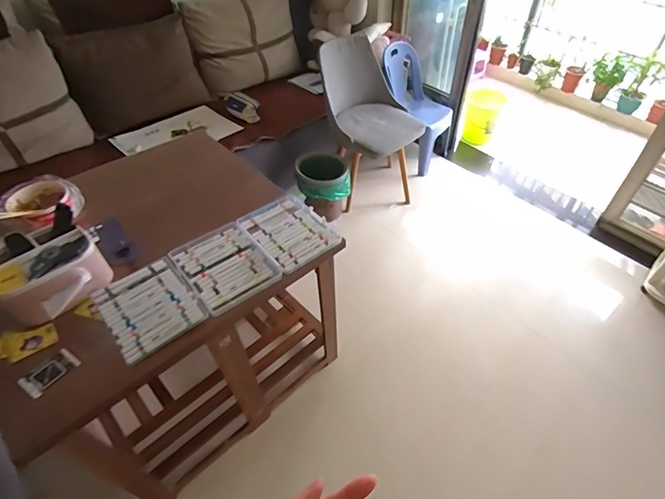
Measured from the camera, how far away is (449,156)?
270.3 cm

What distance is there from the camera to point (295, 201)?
3.863 ft

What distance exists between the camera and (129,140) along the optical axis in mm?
2049

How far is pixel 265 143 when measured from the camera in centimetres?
205.0

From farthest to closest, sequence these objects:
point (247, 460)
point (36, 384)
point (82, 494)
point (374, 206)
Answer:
point (374, 206) > point (247, 460) > point (82, 494) > point (36, 384)

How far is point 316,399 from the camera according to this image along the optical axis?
5.126 feet

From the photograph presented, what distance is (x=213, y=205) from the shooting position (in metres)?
1.322

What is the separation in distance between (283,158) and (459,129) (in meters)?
1.280

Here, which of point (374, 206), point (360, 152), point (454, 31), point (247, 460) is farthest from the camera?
point (454, 31)

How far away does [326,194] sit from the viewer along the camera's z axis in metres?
2.012

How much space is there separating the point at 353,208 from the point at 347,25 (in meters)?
1.225

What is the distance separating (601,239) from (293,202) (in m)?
1.850

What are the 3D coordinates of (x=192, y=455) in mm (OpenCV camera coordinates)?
(-426, 635, 1247)

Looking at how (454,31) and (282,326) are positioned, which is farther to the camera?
(454,31)

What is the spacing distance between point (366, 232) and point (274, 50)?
1.329 metres

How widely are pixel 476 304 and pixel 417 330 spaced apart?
478 mm

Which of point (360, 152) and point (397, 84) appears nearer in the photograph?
point (360, 152)

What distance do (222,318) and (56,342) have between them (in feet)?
1.115

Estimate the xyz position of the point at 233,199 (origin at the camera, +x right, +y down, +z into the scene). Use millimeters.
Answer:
(-327, -171, 1349)

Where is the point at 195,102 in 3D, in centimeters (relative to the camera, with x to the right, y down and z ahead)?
(-76.0, -82.8, 227.2)

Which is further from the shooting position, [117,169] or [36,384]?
[117,169]

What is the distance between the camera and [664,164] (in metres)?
2.050

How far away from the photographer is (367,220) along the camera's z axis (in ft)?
7.400
